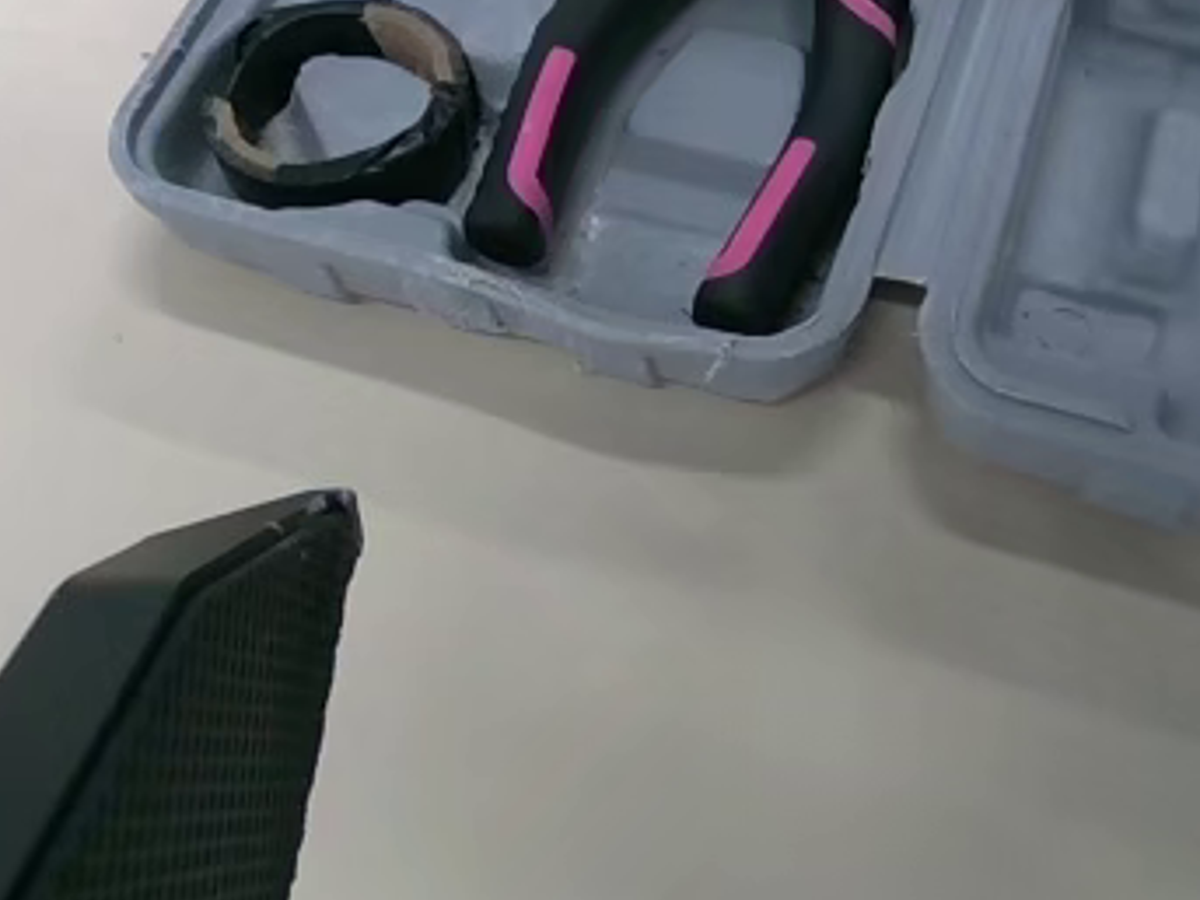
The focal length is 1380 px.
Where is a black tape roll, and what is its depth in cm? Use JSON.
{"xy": [421, 162], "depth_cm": 22.2}
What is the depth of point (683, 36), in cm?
24.7
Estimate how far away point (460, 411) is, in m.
0.219
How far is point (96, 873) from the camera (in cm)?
6.1
